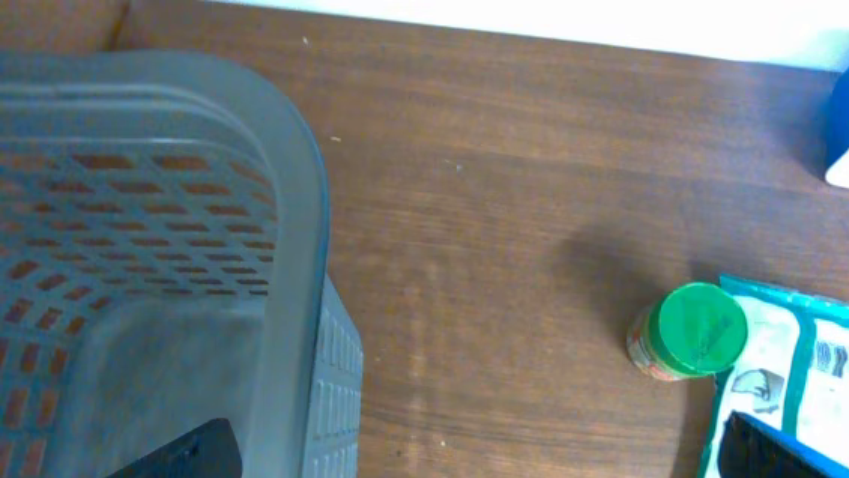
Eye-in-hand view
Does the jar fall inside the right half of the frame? Yes
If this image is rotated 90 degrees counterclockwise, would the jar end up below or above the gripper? Above
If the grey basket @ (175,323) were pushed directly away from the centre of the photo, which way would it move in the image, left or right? Left
